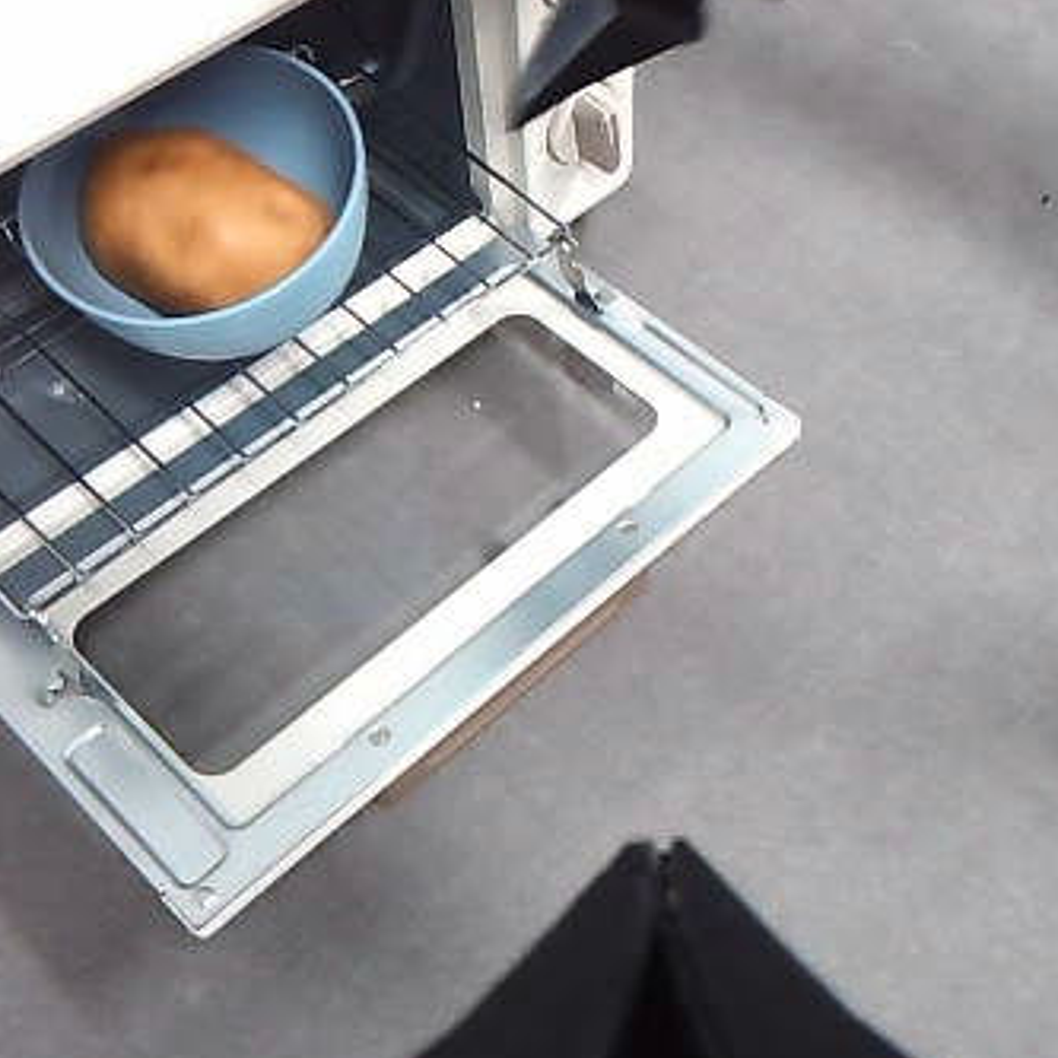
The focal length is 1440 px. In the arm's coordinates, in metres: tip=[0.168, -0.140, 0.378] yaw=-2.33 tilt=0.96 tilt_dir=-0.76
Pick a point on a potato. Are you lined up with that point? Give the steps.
Potato: pixel (201, 217)
Going straight down, the gripper lands: below the image
Error right in the image ≈ -0.154 m
Error up in the image ≈ 0.343 m
Image right, in the arm's axes = (cos(yaw), sin(yaw)) = (cos(-2.33), sin(-2.33)) = (-0.688, -0.725)
Image up, in the arm's axes = (-sin(yaw), cos(yaw)) = (0.725, -0.688)
Move = error right × image right + error up × image up = -0.154 × (-0.688, -0.725) + 0.343 × (0.725, -0.688) = (0.355, -0.124) m
Goal = tip + move = (0.168, -0.140) + (0.355, -0.124) = (0.523, -0.264) m
Length of the move = √(0.355² + (-0.124)²) = 0.376 m
Lined up (within 0.02 m)? 0.376 ≥ 0.02, so no
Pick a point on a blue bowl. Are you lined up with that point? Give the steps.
Blue bowl: pixel (220, 335)
Going straight down, the gripper lands: below the image
Error right in the image ≈ -0.154 m
Error up in the image ≈ 0.322 m
Image right, in the arm's axes = (cos(yaw), sin(yaw)) = (cos(-2.33), sin(-2.33)) = (-0.688, -0.725)
Image up, in the arm's axes = (-sin(yaw), cos(yaw)) = (0.725, -0.688)
Move = error right × image right + error up × image up = -0.154 × (-0.688, -0.725) + 0.322 × (0.725, -0.688) = (0.339, -0.110) m
Goal = tip + move = (0.168, -0.140) + (0.339, -0.110) = (0.507, -0.250) m
Length of the move = √(0.339² + (-0.110)²) = 0.356 m
Lined up (within 0.02 m)? 0.356 ≥ 0.02, so no
